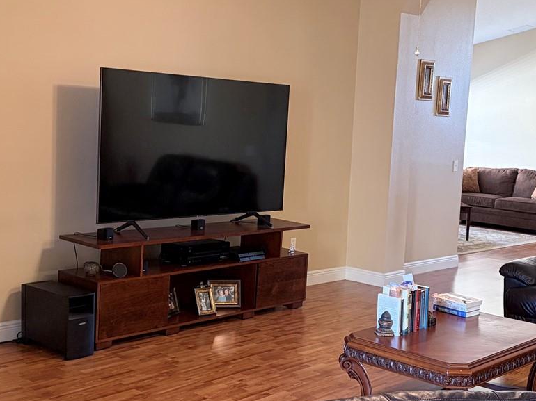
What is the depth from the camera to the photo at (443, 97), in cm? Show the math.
Edges: (444, 77), (441, 116)
Actual size across the view ≈ 38.9 cm
Apparent size = √((444 − 441)² + (116 − 77)²) = 39 px
Focal length ≈ 840 px
Distance from the camera = focal length × actual size / apparent size = 840 × 38.9 / 39 = 837.8 cm
